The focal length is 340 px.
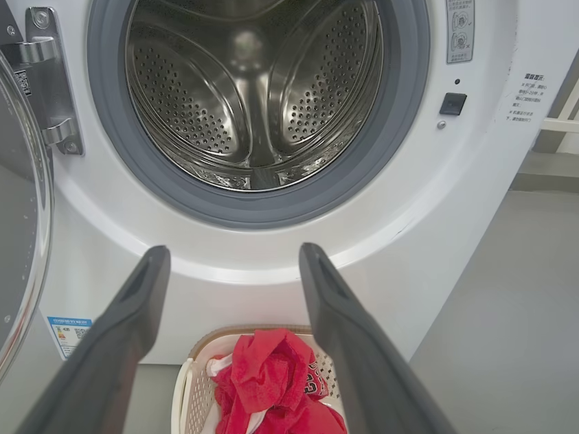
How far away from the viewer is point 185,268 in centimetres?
44.0

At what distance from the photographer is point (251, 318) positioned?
49.9 centimetres

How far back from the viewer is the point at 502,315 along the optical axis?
0.82 m

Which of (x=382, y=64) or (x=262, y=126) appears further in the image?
(x=262, y=126)

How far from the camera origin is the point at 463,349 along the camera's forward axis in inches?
28.47

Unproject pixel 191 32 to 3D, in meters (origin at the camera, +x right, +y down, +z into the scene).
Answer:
(-0.185, -0.352, 0.614)

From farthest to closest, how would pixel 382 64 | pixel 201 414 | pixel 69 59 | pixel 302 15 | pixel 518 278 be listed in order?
pixel 518 278
pixel 302 15
pixel 201 414
pixel 382 64
pixel 69 59

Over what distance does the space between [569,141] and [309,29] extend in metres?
1.51

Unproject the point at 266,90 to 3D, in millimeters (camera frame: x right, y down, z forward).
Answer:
(-47, -256, 682)

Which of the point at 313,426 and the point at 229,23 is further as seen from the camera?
the point at 229,23

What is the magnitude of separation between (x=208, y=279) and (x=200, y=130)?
40.1 cm

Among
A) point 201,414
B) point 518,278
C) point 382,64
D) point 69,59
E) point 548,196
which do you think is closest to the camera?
point 69,59

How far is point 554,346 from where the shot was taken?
2.517ft

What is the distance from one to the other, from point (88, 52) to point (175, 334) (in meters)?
0.41

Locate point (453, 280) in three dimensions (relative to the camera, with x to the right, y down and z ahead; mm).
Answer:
(229, 90, 504)

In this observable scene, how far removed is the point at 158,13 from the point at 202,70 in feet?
0.42

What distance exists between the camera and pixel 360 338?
0.07m

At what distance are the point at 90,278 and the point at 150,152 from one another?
0.20 metres

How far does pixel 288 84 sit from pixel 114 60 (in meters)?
0.41

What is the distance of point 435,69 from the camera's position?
14.18 inches

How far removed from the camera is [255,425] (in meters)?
0.43

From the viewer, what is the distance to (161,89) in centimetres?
66.6

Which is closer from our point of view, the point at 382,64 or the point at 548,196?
the point at 382,64
